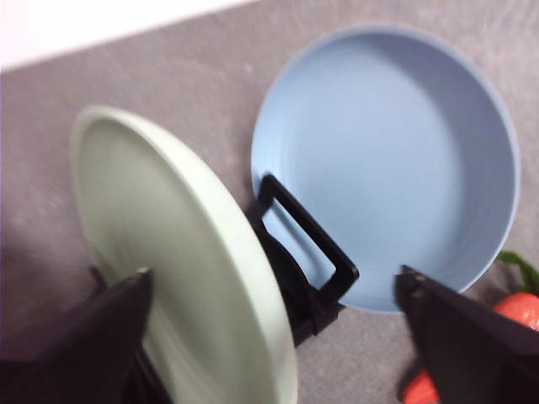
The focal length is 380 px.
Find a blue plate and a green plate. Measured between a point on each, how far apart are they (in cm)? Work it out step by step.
Blue plate: pixel (396, 161), depth ≈ 28.2 cm
Green plate: pixel (181, 253), depth ≈ 18.4 cm
Gap across the image ≈ 14.5 cm
Depth gap = 28.2 - 18.4 = 9.8 cm
Distance = √(gap across the image² + depth gap²) = √(14.5² + 9.8²) = 17.5 cm
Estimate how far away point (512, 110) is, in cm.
49.6
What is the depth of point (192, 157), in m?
0.164
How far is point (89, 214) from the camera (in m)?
0.266
